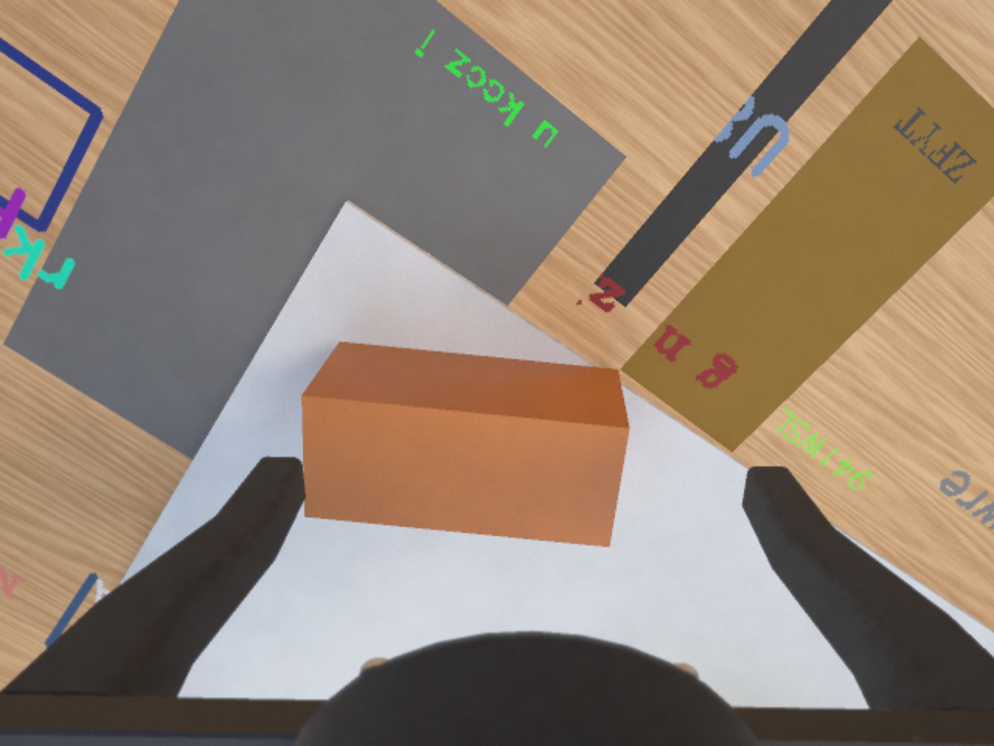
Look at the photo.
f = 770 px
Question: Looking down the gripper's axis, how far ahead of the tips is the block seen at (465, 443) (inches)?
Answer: 1 in

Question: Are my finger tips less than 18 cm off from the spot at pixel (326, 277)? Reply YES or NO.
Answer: YES

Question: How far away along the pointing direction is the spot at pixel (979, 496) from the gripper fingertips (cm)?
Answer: 5 cm

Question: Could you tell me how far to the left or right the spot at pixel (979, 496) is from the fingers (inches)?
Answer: Right 5 in

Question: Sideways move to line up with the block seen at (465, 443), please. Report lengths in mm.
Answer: Left 14 mm

